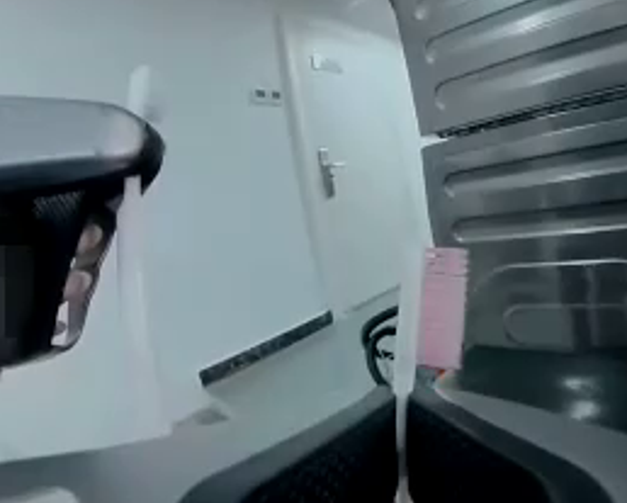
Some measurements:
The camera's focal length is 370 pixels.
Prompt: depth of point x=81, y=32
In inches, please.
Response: ~60 in

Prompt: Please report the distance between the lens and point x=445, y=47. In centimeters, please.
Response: ~59 cm

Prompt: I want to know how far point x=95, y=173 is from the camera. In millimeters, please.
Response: ~127 mm

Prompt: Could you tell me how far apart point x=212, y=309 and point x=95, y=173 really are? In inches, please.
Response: ~75 in

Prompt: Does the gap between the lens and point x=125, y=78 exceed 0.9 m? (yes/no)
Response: yes

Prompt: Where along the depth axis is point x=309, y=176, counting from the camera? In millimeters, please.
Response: ~2350 mm

